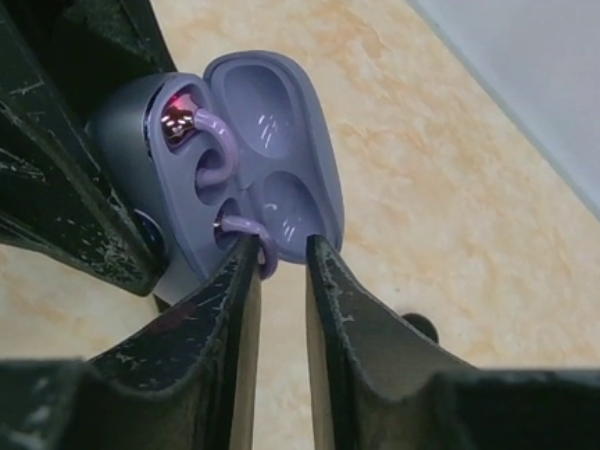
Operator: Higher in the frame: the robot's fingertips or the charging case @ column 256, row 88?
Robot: The charging case @ column 256, row 88 is higher in the frame.
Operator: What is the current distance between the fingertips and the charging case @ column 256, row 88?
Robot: 1.6 in, roughly.
